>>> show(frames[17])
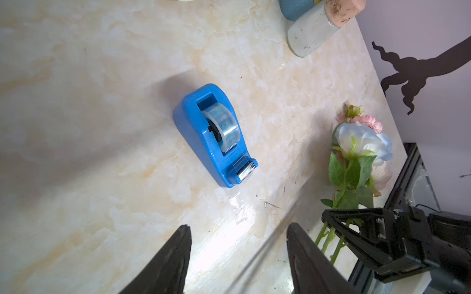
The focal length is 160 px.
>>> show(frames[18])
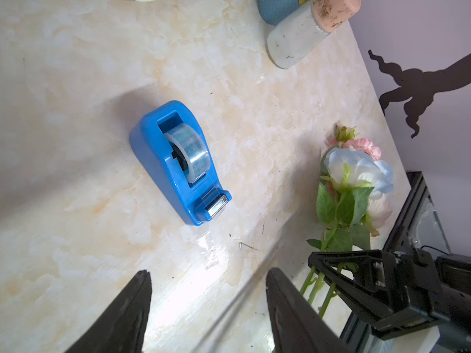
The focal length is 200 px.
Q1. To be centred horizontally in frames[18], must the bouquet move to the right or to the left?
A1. left

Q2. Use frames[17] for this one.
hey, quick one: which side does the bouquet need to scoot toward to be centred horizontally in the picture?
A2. left

